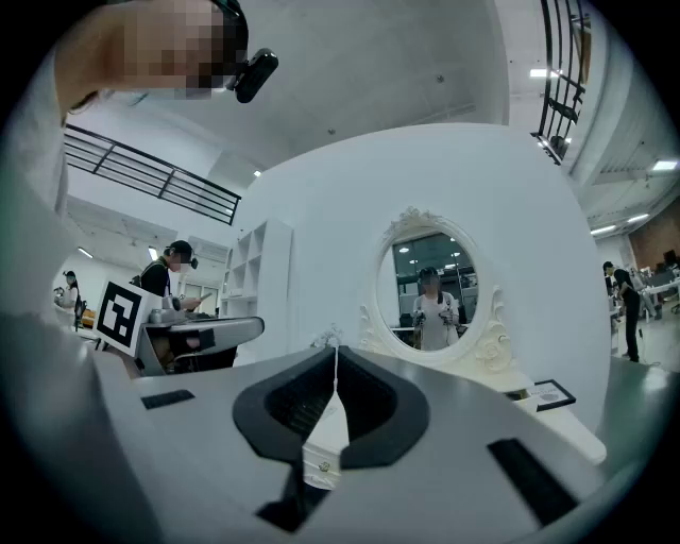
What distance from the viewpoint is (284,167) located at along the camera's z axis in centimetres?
205.6

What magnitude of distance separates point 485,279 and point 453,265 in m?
0.15

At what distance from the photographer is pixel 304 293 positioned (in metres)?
1.11

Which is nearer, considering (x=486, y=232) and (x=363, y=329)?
(x=486, y=232)

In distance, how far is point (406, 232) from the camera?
76.3cm

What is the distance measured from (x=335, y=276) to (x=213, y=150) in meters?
5.48

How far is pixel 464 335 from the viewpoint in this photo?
51.4 cm

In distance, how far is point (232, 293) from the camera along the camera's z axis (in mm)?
1361

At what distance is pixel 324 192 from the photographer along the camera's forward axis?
1.26m

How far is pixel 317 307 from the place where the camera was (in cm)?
101.0

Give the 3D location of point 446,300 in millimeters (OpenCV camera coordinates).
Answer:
(448, 135, 612)

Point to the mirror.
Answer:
(429, 293)

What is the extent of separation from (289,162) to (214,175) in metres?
3.23

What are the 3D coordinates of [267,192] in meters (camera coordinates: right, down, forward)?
(-1.113, -1.129, 2.145)

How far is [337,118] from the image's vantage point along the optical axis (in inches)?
127.57

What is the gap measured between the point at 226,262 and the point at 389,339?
1.90 meters

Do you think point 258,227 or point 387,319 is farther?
point 258,227

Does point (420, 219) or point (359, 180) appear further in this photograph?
point (359, 180)
